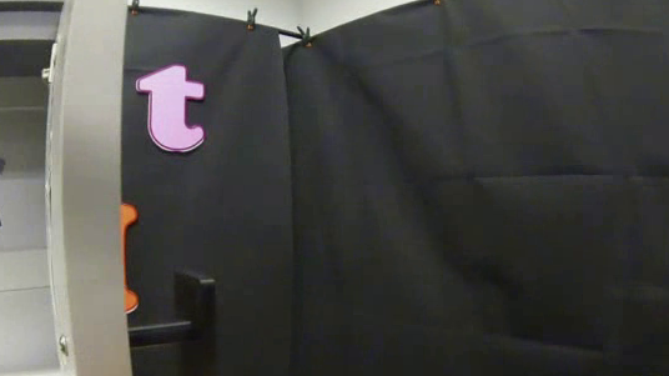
Q: Pixel x=44, y=229 from pixel x=302, y=284, distance? (in cm)
A: 68.8 cm
Q: what's the real distance pixel x=380, y=124 to pixel x=292, y=9
(in cm)
A: 70.8 cm
Q: How far is pixel x=302, y=284 from where the picture was taken? (in cm)
A: 106.7 cm
Q: Can you tell how much farther the camera is from pixel x=216, y=206 than from pixel x=481, y=185? (in cm)
A: 15.8 cm
Q: How much farther from the camera is pixel x=453, y=237 than pixel x=44, y=229? (in cm)
A: 26.9 cm
Q: Report the depth value at pixel x=380, y=124. (in cm)
A: 99.0 cm
Q: what depth is pixel x=292, y=9 at
(in cm)
A: 135.5 cm
